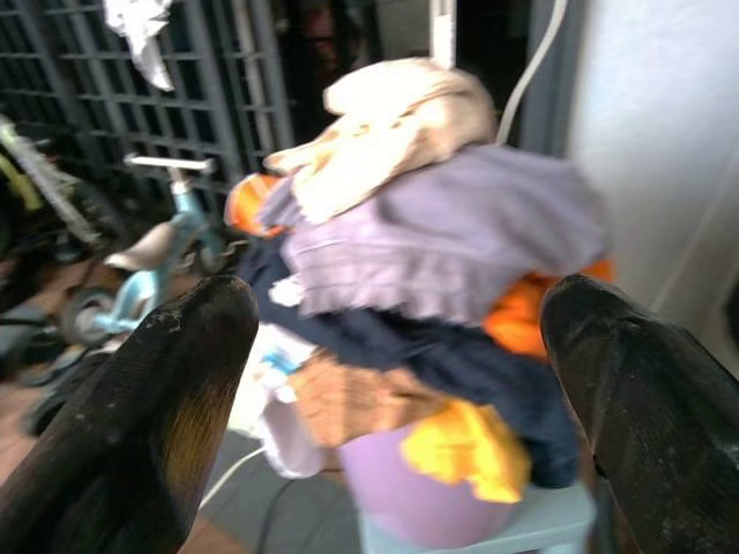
The z-distance from the camera to pixel (181, 24) is 1184 mm.
From where the picture was taken, pixel (583, 229) is about 323 mm away.
The distance between the lens and pixel (595, 111) is 874 mm.
Pixel (513, 259) has a depth from the camera of 305 mm.
The photo places pixel (707, 133) at a depth of 822 mm.
Relative to the camera, pixel (286, 165) sits at a depth of 438 mm.
The real-world distance between pixel (583, 229) and pixel (513, 259) is approximately 61 mm.
